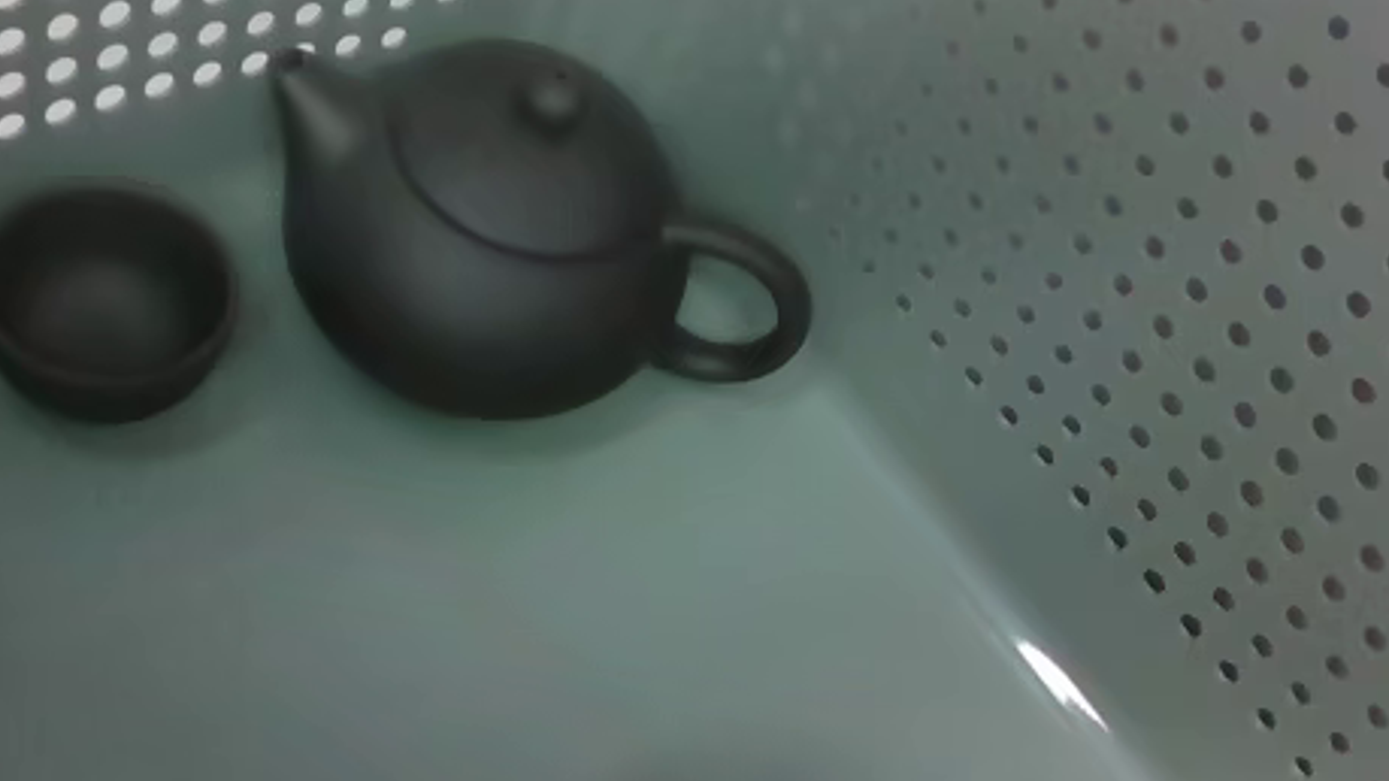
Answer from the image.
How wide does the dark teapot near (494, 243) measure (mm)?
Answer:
83 mm
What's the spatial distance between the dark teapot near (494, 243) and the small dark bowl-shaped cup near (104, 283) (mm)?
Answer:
75 mm
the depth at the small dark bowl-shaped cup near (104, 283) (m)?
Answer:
0.348 m
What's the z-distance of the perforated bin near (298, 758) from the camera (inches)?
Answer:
12.9 in
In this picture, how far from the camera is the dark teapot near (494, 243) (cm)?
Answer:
33.9 cm
